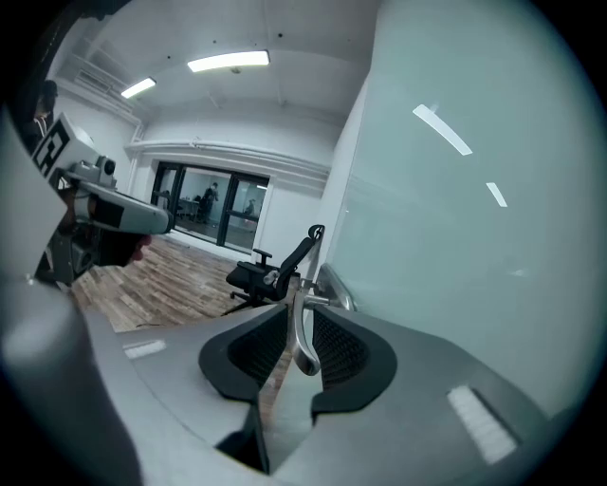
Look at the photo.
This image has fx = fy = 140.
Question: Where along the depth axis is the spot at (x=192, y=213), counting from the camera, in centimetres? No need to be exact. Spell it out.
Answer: Two hundred sixty-five centimetres

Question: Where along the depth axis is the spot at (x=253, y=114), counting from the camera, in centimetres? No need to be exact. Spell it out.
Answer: Two hundred six centimetres

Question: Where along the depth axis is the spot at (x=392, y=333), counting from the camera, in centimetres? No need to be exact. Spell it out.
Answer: Six centimetres

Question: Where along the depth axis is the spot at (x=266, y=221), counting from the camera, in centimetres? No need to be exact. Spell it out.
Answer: Two hundred forty-one centimetres

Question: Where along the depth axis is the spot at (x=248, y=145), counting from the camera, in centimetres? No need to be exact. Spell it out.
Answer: One hundred ninety-five centimetres

